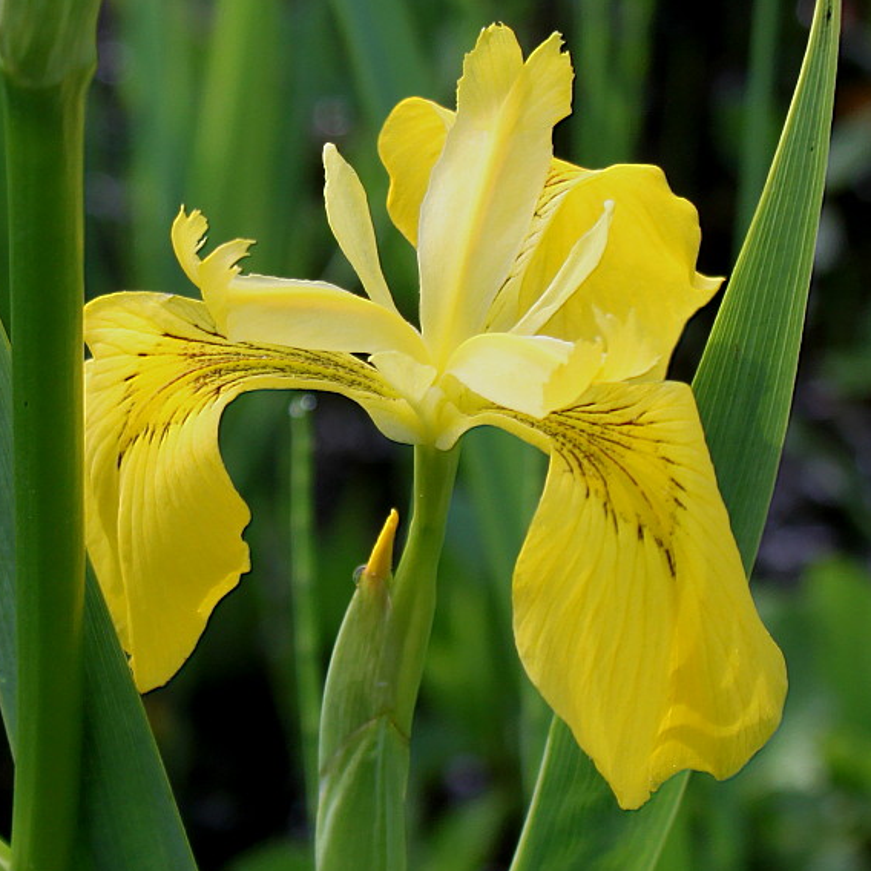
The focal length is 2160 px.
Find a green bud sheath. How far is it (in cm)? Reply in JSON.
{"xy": [362, 792], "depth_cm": 26.9}
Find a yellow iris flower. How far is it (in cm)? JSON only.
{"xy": [477, 351], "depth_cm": 25.6}
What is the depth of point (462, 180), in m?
0.278
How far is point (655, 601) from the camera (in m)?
0.241
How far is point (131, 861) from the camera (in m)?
0.251
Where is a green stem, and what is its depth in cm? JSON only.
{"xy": [48, 474], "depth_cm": 22.7}
